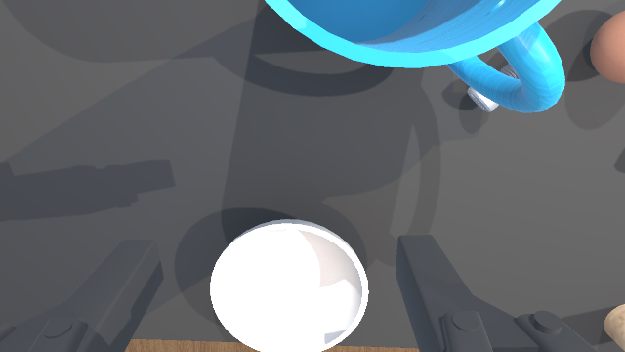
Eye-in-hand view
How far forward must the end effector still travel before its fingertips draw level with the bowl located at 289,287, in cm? ~9.2 cm.
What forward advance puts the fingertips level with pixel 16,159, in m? ~0.102 m.
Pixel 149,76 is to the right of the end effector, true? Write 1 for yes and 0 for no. 0
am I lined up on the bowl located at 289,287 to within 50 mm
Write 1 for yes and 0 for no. 0
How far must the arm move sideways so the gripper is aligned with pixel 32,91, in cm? 12.7 cm left.
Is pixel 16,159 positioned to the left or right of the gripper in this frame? Left.
